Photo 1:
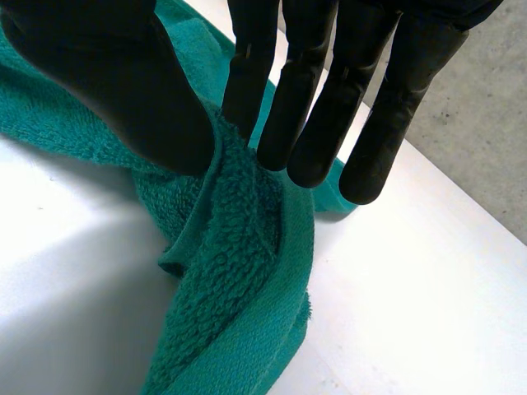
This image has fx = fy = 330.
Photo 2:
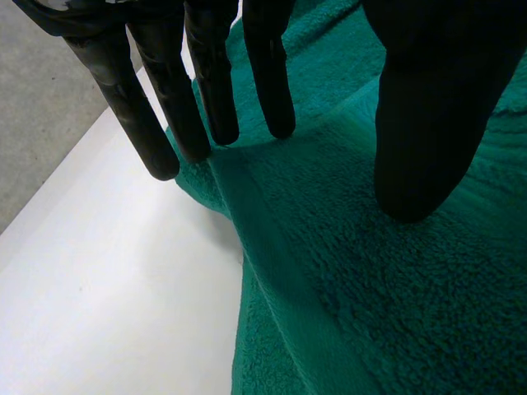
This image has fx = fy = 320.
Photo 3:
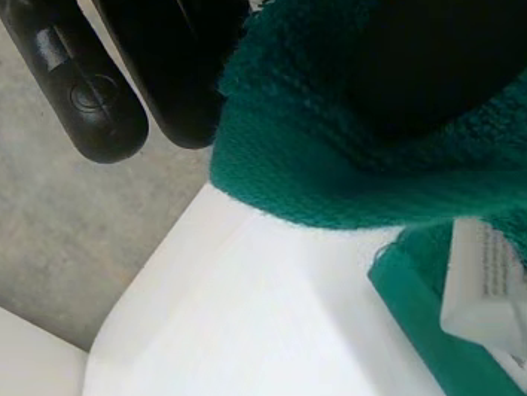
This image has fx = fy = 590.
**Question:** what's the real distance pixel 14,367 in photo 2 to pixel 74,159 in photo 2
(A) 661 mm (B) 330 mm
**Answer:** (B)

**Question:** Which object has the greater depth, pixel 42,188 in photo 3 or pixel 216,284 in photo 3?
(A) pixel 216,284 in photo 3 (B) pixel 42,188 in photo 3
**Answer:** (B)

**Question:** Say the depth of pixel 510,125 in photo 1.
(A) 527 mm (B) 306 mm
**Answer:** (A)

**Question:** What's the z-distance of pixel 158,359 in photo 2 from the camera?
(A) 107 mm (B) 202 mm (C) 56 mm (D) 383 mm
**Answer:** (B)

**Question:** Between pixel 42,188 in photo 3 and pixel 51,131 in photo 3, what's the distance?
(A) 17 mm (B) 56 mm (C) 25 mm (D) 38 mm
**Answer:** (B)

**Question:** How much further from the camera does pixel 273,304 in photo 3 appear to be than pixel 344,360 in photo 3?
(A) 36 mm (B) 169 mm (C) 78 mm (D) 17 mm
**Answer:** (C)

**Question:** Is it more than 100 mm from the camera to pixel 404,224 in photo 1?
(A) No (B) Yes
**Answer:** (B)

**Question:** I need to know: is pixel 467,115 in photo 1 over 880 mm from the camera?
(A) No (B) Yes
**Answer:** (A)

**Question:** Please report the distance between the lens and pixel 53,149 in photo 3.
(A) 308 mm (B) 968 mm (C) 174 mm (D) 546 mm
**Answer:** (D)

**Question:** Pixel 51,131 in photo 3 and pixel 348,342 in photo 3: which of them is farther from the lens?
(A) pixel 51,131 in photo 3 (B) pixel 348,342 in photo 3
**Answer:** (A)

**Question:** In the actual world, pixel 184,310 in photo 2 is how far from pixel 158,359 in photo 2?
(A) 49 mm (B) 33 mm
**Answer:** (B)

